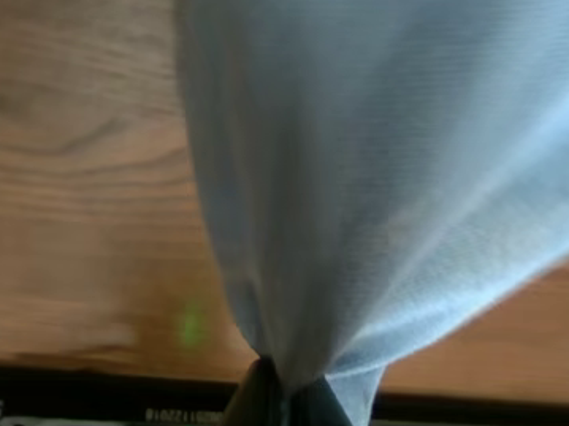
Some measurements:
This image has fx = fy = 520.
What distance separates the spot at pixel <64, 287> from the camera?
Looks like 9.2 inches.

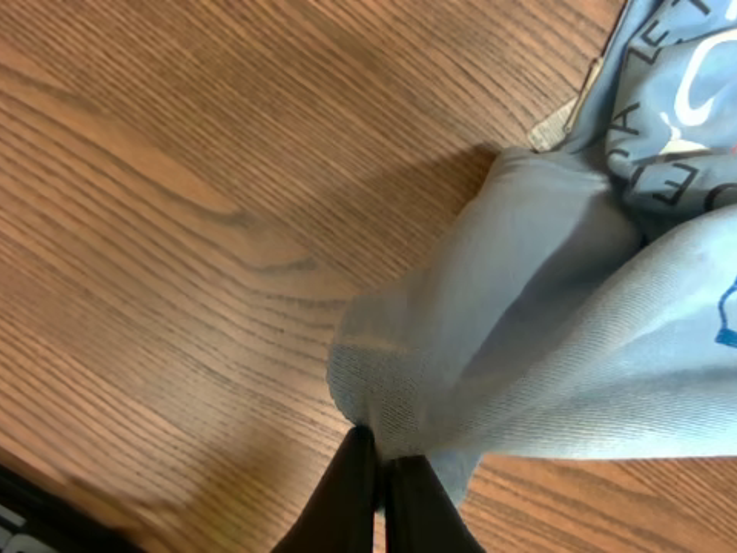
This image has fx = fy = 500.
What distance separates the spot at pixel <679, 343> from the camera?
Looks like 8.1 inches.

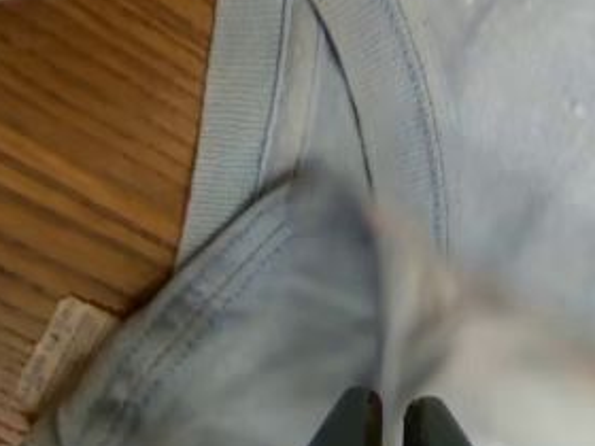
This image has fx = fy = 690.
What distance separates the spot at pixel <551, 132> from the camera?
Looks like 6.6 inches.

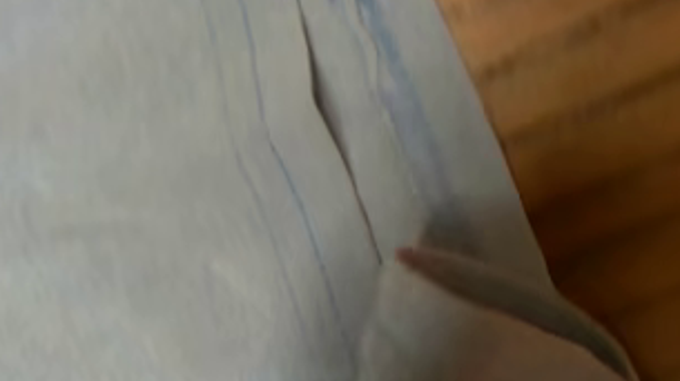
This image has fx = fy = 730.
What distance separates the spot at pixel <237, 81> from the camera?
Looks like 4.7 inches.

